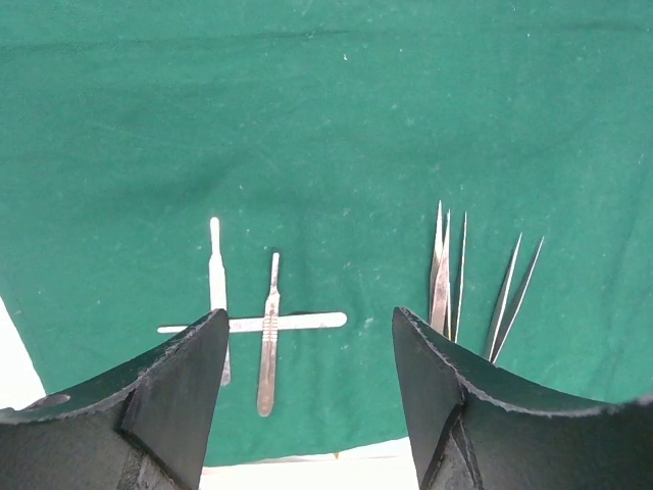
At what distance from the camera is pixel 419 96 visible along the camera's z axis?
0.227m

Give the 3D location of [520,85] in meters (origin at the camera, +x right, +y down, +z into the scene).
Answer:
(0.111, -0.096, 0.232)

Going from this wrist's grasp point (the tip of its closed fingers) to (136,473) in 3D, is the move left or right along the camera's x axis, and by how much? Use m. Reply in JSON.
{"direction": "left", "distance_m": 0.030}

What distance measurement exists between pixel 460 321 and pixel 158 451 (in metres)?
0.243

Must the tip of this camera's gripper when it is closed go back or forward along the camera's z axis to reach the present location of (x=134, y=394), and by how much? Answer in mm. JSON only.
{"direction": "back", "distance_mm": 73}

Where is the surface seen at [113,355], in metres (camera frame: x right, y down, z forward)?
(-0.148, 0.072, 0.266)

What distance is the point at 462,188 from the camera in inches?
9.91

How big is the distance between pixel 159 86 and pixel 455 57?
0.533 feet

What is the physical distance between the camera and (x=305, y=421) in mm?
306

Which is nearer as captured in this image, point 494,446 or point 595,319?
point 494,446

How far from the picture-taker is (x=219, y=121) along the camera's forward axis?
0.219 metres

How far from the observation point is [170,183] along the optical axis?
228mm

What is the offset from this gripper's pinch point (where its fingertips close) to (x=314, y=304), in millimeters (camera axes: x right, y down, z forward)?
(-4, 14, 121)

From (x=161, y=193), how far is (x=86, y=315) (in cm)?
9.8

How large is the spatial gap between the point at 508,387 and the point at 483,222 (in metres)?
0.202

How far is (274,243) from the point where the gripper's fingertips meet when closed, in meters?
0.109

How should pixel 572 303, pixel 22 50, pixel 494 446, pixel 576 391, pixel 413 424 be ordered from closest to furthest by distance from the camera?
pixel 494 446 → pixel 413 424 → pixel 22 50 → pixel 572 303 → pixel 576 391

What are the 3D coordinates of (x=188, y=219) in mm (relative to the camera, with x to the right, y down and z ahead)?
(-87, -17, 238)

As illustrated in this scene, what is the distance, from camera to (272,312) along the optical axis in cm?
26.4

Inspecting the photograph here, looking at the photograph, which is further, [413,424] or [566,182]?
[566,182]

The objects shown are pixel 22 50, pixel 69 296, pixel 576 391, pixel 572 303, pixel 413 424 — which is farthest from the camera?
pixel 576 391

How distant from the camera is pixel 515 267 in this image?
0.915 feet

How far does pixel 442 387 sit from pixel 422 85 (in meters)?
0.186

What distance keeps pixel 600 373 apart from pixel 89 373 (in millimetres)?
394

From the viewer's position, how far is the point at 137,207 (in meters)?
0.231

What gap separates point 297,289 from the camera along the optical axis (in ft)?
0.864

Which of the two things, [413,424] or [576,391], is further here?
[576,391]
